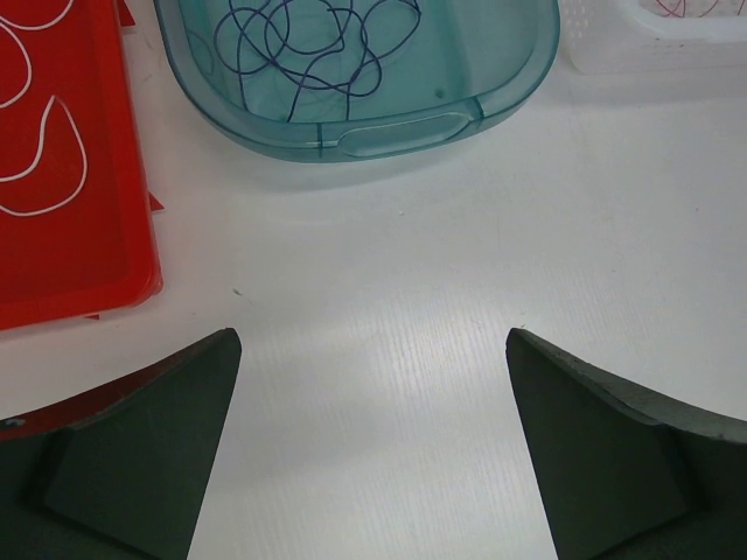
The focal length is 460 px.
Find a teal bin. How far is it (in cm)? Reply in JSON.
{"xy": [475, 57], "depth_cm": 37.6}
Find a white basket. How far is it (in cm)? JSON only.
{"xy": [613, 35], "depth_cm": 31.2}
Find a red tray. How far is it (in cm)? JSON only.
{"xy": [78, 259], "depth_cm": 31.0}
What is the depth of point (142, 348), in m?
0.313
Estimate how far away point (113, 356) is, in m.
0.309
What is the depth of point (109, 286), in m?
0.240
